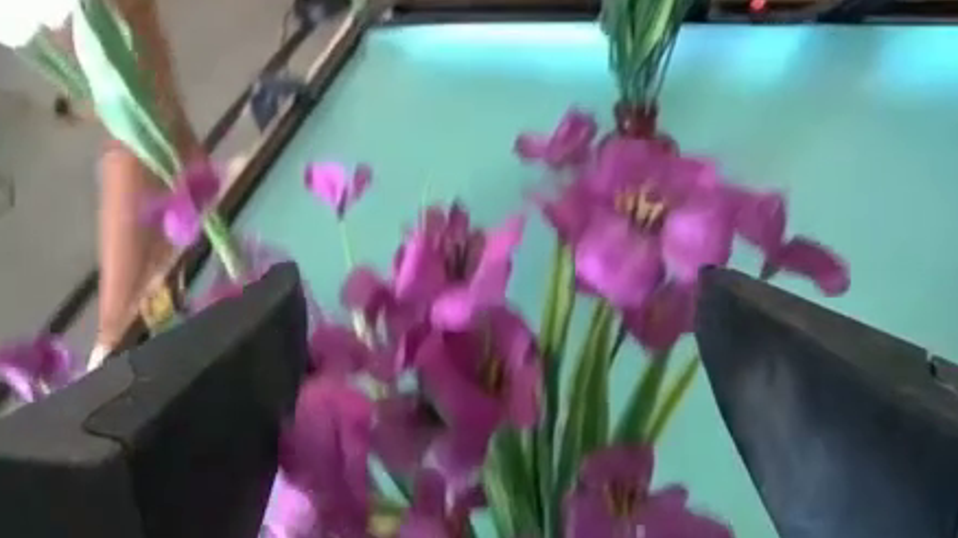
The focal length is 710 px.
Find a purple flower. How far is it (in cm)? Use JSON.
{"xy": [33, 364], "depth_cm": 22.9}
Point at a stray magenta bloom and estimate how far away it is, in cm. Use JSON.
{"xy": [335, 184], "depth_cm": 25.9}
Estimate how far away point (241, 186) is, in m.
0.677
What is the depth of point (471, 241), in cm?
15.6
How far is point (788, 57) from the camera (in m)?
0.658
